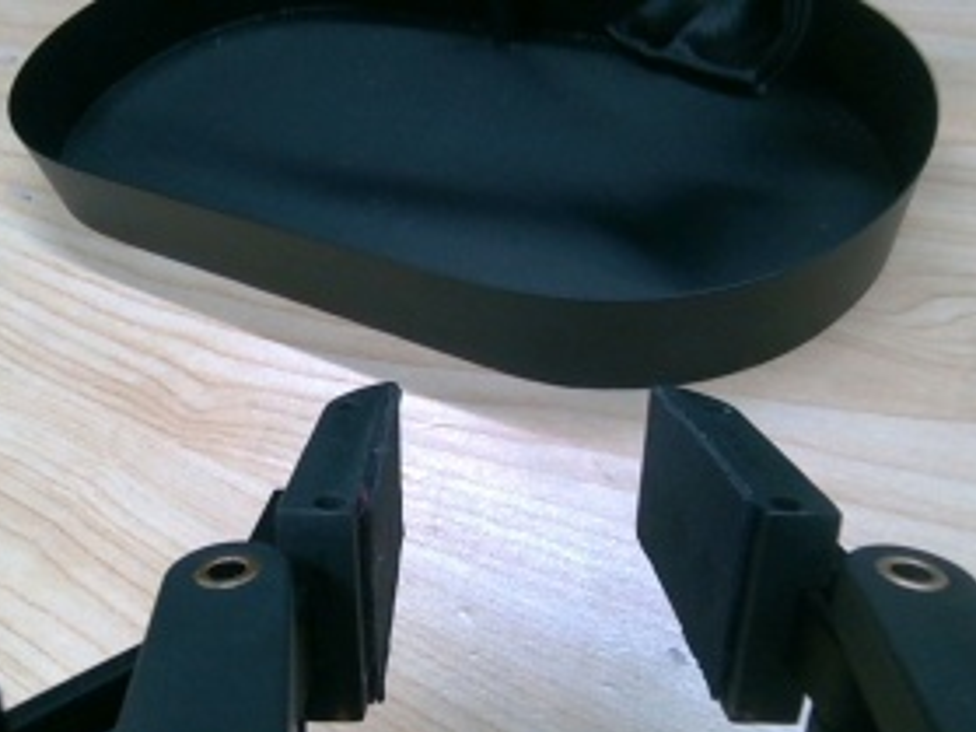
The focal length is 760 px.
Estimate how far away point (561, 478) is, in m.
0.17
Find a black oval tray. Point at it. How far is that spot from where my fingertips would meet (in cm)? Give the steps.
Where the fingertips would meet: pixel (520, 464), depth ≈ 11.2 cm
Black oval tray: pixel (592, 218), depth ≈ 21.5 cm
Ahead = object depth - fingertip depth = 21.5 - 11.2 = 10.3 cm
Right of the fingertips ≈ 2.9 cm
Down from the fingertips ≈ -6.3 cm
Total distance = √(ahead² + right² + down²) = √(10.3² + 2.9² + (-6.3)²) = 12.4 cm
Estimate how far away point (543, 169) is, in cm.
23.2
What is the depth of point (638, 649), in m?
0.14
